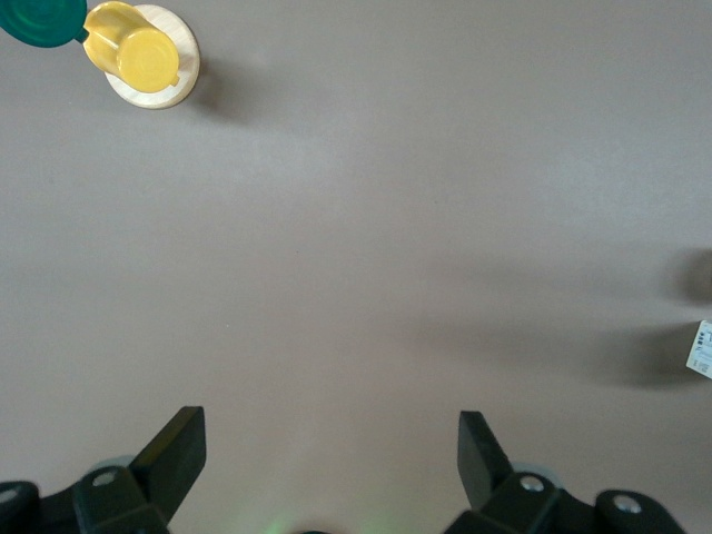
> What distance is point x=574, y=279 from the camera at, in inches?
24.0 in.
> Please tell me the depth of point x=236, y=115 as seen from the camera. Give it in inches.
23.4 in.
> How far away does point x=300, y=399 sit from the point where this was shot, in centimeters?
65.9 cm.
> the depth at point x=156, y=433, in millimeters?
680 mm.
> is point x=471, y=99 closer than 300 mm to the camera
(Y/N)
N.
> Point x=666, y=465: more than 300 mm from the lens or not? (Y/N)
Y.
